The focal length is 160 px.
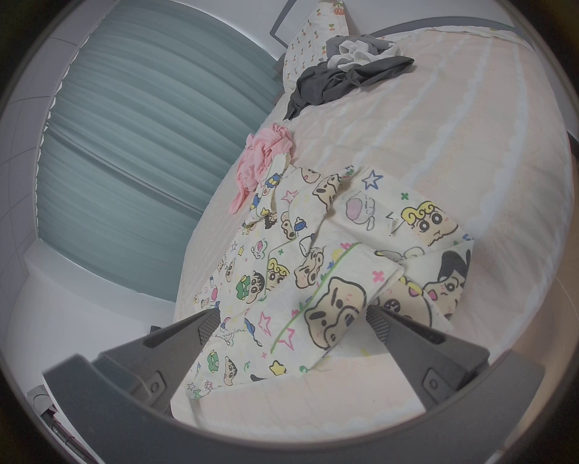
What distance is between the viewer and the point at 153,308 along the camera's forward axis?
1.67m

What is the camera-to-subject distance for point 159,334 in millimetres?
43

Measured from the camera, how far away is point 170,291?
6.019ft

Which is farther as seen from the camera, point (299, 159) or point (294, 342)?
point (299, 159)

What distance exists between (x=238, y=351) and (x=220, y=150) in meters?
1.56

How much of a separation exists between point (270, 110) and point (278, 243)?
5.334 feet

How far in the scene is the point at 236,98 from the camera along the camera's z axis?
1097mm

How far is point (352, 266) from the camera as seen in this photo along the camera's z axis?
98 millimetres

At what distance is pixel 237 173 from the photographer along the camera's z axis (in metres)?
0.48

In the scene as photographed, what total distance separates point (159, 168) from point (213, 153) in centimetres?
55.4

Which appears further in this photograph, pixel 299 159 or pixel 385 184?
pixel 299 159

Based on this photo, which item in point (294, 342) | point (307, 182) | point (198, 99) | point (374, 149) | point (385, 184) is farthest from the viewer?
point (198, 99)

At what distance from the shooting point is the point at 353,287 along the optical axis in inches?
3.50

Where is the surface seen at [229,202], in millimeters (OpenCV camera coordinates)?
(-267, -133, 669)

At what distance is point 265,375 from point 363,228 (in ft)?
0.66

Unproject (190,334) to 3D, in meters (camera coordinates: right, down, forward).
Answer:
(-0.046, 0.048, 0.057)

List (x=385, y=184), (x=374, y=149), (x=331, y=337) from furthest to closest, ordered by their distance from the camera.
(x=374, y=149) > (x=385, y=184) > (x=331, y=337)

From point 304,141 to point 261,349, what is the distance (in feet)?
1.33

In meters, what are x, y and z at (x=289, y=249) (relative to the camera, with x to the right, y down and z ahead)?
(0.001, 0.022, 0.203)

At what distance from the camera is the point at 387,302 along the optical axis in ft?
0.26

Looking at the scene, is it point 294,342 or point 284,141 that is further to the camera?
point 284,141

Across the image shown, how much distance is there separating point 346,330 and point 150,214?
1933 mm

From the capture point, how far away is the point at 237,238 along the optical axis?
15.02 inches
